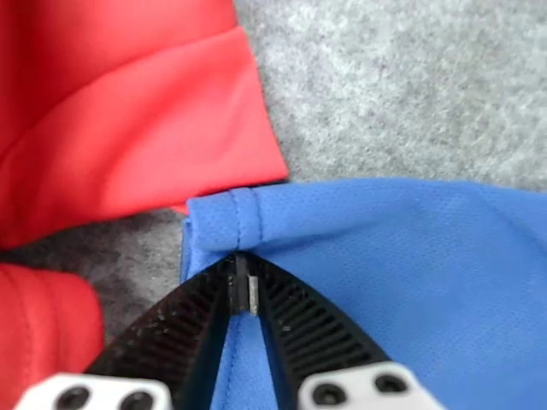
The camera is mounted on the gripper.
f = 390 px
For this image, is the spot at column 406, row 28 less than 20 centimeters away from the camera? Write 1 for yes and 0 for no.

1

The red shirt seen at column 120, row 112 is it farther from camera than the spot at column 507, row 112? Write 1 for yes and 0 for no.

0

Depth estimate for the spot at column 127, row 316, please. [cm] Round it. Leave out the unit.

12

Which sits closer to the camera, the spot at column 427, row 26 or the spot at column 153, row 23, in this frame?

spot at column 153, row 23

Ranking the spot at column 35, row 104 and the spot at column 414, row 66 by distance from the camera, which comes out farther?

spot at column 414, row 66

Distance of the red shirt seen at column 120, row 112 relative to the spot at column 35, row 104, in cm? Round it. Leave out the unit.

2

